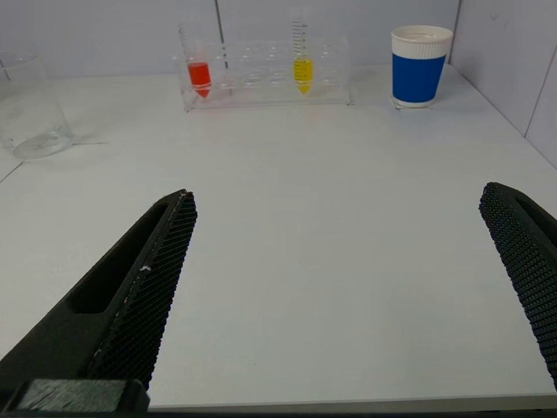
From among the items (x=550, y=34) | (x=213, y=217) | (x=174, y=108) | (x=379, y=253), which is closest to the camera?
(x=379, y=253)

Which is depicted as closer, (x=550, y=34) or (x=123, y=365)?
(x=123, y=365)

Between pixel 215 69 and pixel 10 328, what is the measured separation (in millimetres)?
486

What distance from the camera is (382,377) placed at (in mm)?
214

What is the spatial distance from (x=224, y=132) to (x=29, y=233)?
23.7 cm

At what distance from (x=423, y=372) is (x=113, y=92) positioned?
0.626 meters

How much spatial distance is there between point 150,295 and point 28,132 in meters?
0.455

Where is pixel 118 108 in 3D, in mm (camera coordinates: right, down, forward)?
(-237, -150, 584)

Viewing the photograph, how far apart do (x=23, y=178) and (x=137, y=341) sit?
1.424 ft

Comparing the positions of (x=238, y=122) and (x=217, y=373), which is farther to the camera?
(x=238, y=122)

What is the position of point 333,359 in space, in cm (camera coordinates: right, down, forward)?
(3.4, 9.2, 22.7)

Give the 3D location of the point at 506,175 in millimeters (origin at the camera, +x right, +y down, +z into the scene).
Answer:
(232, -34, 366)

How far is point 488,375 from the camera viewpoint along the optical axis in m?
0.207

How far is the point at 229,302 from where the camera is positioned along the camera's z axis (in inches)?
10.67

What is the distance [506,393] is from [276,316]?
0.144m

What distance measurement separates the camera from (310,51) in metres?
0.524

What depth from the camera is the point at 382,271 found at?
0.915ft

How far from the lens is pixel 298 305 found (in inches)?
10.32

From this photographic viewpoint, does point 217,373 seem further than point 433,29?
No

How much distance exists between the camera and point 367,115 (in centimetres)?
50.1

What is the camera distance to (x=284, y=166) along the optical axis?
413mm

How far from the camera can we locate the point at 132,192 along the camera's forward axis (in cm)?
39.6

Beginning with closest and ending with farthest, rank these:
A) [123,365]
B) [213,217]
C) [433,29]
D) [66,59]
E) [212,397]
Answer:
[123,365] → [212,397] → [213,217] → [433,29] → [66,59]
